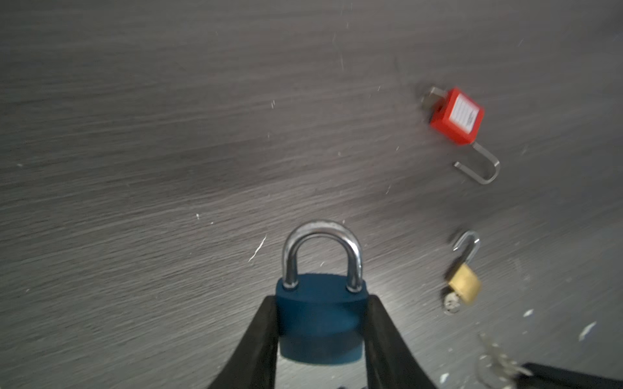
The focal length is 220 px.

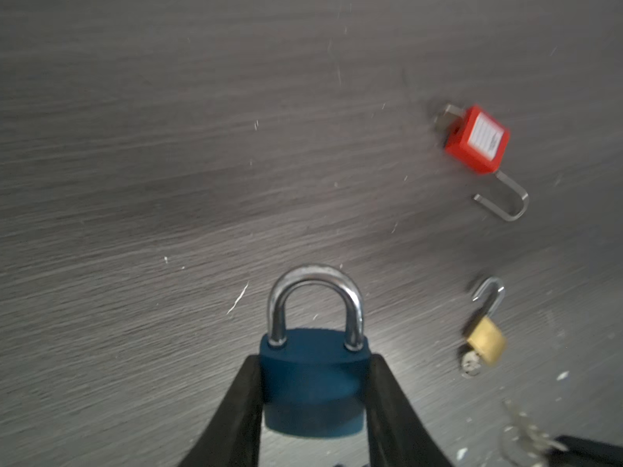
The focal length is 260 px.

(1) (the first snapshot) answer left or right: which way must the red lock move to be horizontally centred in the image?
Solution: Left
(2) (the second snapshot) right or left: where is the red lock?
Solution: Right
